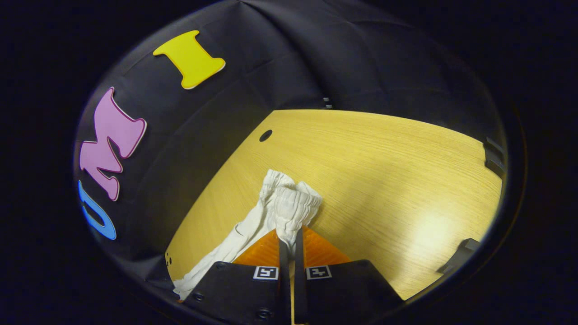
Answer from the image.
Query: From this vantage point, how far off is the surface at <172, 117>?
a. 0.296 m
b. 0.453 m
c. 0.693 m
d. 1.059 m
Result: a.
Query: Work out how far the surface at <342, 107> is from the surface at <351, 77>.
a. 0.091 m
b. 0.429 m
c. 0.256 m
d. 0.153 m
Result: d.
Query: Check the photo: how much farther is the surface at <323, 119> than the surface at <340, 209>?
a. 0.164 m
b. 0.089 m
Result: a.
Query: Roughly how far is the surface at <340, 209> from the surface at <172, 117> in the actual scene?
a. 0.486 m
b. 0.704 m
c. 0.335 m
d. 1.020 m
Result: a.
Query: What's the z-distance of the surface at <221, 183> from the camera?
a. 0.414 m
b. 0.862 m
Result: a.
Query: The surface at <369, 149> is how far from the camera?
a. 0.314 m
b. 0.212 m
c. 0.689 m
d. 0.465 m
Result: b.
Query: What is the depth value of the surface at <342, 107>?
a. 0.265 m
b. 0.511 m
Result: b.
